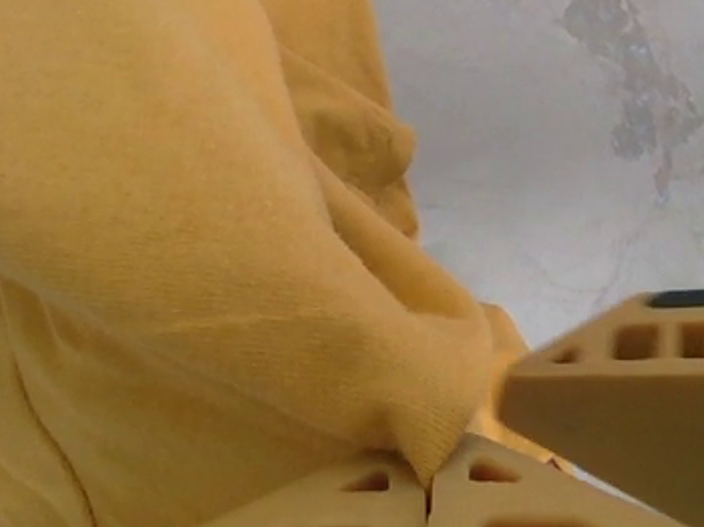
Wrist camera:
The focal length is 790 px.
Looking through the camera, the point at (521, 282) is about 41.6 cm away.
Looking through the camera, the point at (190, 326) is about 9.1 cm away.
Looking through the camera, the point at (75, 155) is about 9.3 cm away.
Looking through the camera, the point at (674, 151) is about 53.8 cm away.
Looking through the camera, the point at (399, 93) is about 37.2 cm away.
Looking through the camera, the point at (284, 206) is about 9.2 cm away.
